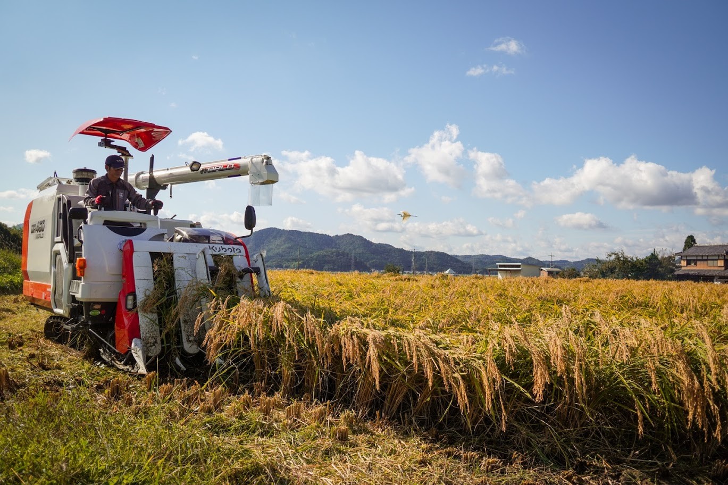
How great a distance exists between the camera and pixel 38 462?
285 cm

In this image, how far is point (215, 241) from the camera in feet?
22.0

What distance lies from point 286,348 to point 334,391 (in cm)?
66

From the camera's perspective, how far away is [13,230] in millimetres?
30875

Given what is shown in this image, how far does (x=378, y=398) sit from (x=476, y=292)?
529 cm

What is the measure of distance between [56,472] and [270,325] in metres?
2.51

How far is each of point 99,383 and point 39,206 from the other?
3.94 meters

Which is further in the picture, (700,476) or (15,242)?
(15,242)

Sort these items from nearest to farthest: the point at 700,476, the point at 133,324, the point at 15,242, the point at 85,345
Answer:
the point at 700,476 → the point at 133,324 → the point at 85,345 → the point at 15,242

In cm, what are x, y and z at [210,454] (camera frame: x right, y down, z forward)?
(-107, 148, 336)

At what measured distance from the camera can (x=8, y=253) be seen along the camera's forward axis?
705 inches

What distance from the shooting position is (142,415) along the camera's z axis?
160 inches

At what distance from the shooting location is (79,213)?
5.78 metres

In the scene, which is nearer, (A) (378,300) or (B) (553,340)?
(B) (553,340)

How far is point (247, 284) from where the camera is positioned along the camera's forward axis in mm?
6289

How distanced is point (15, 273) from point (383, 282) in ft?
41.9

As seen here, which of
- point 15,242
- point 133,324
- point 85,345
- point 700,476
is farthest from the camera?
point 15,242

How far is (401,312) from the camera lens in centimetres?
604

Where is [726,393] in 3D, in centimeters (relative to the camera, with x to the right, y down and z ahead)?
(284, 118, 377)

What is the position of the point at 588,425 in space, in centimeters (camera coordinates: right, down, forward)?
(186, 151, 396)

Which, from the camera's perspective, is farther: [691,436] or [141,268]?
[141,268]

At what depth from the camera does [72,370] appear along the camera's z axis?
5.71 meters

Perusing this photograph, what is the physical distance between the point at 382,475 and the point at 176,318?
3190mm
